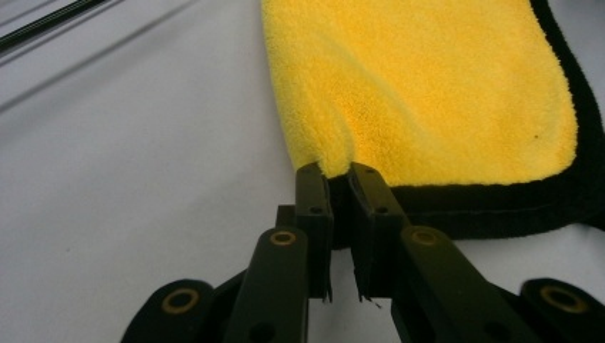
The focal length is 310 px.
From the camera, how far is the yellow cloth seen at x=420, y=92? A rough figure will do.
117 mm.

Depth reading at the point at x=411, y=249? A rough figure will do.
65 mm.

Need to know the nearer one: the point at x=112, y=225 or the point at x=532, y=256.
The point at x=112, y=225.

